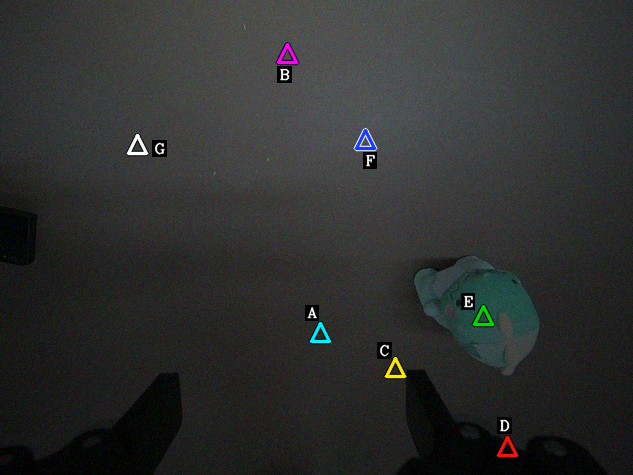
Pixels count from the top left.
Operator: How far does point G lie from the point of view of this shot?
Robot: Estimated at 0.553 m.
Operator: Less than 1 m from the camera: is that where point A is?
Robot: Yes
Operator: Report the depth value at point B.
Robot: Roughly 0.521 m from the viewpoint.
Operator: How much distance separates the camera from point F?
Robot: About 0.545 m from the camera.
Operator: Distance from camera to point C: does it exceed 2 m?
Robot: No
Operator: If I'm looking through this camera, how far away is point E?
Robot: It's roughly 0.419 m from the lens.
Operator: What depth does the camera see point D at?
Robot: I'd estimate 0.107 m.
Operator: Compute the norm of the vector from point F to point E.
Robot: Around 0.283 m.
